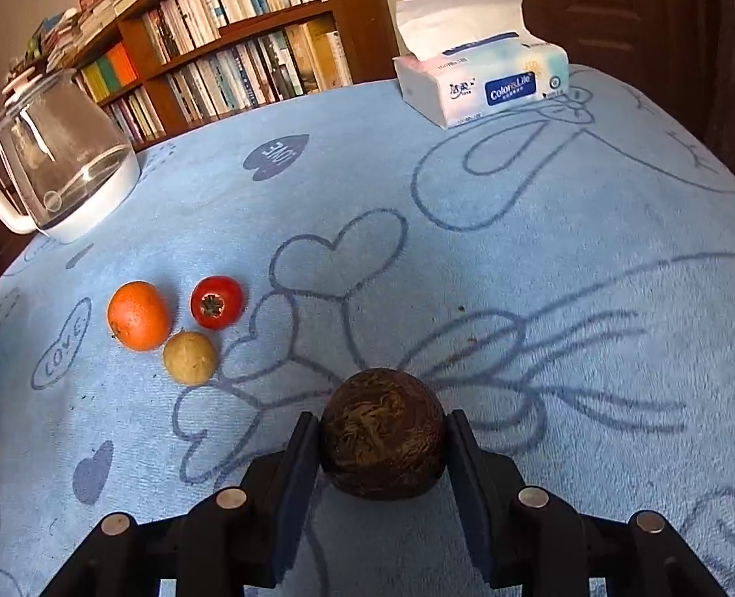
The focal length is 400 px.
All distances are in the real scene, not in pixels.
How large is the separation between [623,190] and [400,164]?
144mm

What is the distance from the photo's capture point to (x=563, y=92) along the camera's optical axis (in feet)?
0.93

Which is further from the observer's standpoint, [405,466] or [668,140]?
[668,140]

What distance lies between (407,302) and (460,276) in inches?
1.10

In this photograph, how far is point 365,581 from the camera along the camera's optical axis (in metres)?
0.10

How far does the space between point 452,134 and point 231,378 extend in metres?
0.22

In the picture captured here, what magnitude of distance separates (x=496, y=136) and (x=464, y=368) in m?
0.19

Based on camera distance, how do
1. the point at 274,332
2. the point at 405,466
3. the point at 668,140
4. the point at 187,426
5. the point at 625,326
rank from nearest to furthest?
the point at 405,466, the point at 625,326, the point at 187,426, the point at 274,332, the point at 668,140

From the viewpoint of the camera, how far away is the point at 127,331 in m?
0.19

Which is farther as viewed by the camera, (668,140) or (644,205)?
(668,140)

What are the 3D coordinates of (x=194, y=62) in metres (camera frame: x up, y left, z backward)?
(0.771, 0.567, -1.051)

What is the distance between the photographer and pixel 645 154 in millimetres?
210

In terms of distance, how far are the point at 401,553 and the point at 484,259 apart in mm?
133

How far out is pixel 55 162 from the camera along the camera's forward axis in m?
0.31

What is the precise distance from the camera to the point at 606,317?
0.479 ft

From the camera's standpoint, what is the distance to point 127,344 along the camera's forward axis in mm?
191

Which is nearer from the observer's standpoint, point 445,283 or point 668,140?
point 445,283

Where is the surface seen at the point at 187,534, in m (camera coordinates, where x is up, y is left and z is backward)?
(-0.043, 0.034, -0.060)

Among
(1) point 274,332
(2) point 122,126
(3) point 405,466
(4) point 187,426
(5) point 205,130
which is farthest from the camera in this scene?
(2) point 122,126

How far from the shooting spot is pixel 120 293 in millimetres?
190

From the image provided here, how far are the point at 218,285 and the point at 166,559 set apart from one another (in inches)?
5.76

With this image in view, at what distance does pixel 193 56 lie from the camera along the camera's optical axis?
98.2cm

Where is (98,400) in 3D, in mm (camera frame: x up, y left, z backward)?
(-57, 158, -190)
